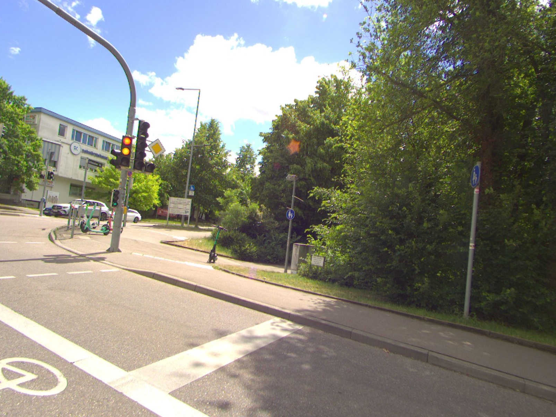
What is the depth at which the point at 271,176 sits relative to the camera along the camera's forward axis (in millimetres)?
26755

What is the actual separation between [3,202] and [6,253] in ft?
113

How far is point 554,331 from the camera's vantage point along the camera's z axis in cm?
759

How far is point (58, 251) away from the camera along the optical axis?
8.50 meters

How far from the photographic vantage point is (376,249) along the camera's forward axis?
813cm

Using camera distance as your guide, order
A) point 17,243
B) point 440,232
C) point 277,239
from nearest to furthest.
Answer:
point 440,232 → point 17,243 → point 277,239

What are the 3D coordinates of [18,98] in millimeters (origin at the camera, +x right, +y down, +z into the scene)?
(-24064, -9840, 30763)

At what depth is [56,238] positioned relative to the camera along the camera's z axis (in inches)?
406

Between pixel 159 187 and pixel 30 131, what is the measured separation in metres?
20.4

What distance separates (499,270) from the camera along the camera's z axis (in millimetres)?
7359

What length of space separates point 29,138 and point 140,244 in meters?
29.9

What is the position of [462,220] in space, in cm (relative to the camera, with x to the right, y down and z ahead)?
(409, 26, 786)

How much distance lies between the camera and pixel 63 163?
129 ft

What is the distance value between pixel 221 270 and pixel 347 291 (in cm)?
356

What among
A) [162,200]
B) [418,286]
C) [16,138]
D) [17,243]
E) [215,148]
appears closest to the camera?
[418,286]

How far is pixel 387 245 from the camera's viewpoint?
827 cm

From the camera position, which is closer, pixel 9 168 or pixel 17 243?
pixel 17 243

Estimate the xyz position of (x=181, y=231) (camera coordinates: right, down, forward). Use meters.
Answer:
(-6.10, 1.42, 21.40)

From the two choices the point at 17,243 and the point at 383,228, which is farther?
the point at 17,243

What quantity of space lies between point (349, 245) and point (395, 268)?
2772mm

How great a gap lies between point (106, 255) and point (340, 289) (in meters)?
6.33

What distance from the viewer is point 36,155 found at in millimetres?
31155

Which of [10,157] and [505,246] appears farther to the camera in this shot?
[10,157]
